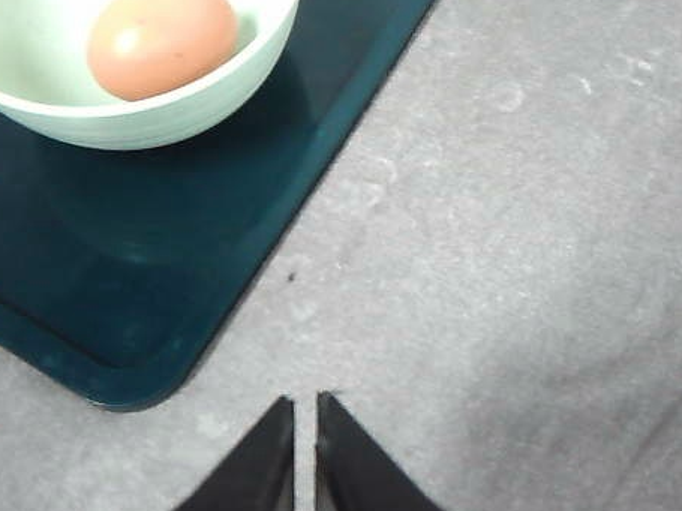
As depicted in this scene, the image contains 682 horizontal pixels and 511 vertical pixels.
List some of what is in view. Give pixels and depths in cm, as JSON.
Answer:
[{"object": "bowl", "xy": [188, 107], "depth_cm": 21.3}, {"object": "tray", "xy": [113, 303], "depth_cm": 24.0}, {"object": "egg", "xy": [164, 39], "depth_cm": 23.8}]

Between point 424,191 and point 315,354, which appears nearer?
point 315,354

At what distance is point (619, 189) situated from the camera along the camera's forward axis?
0.265 m

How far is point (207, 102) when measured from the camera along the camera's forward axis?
8.58 inches

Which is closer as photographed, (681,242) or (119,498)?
(119,498)

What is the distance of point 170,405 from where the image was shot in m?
0.230

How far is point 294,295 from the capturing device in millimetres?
246

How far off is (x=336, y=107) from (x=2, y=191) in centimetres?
13.5

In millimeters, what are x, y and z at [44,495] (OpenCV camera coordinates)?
(-97, 78, 218)

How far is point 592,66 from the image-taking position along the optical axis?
11.31 inches

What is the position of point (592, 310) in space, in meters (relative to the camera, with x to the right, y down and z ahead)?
(0.089, 0.020, 0.246)

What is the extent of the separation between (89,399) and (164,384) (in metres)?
0.025

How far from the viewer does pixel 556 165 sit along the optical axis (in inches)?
10.58

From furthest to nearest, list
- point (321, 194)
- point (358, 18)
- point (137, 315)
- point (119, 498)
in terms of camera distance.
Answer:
point (358, 18)
point (321, 194)
point (137, 315)
point (119, 498)

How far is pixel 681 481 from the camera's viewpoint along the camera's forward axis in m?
0.224

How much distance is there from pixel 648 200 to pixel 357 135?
0.113 meters

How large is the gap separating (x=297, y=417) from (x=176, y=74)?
12.8 cm

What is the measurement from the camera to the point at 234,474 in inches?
3.65
